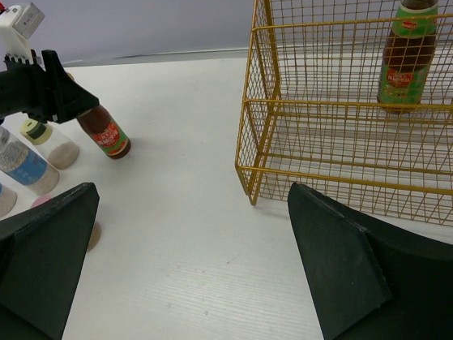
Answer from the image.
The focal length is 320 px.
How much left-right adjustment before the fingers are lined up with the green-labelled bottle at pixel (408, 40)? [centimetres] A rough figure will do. Right by 23 centimetres
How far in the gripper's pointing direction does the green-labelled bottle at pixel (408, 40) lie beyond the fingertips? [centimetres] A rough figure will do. 23 centimetres
